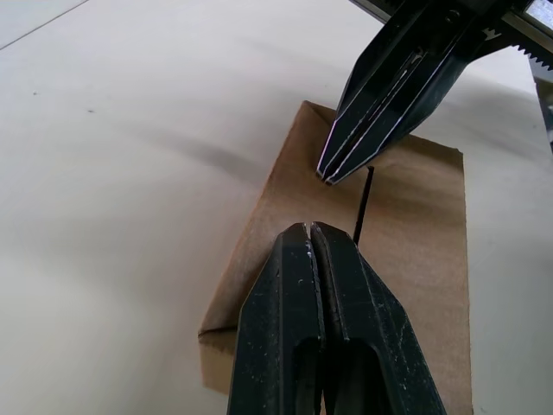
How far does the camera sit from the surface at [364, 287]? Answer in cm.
approximately 7 cm

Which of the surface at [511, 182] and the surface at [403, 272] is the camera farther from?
the surface at [511, 182]

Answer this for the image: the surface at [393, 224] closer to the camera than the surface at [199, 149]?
yes

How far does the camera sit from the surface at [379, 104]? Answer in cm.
approximately 11 cm

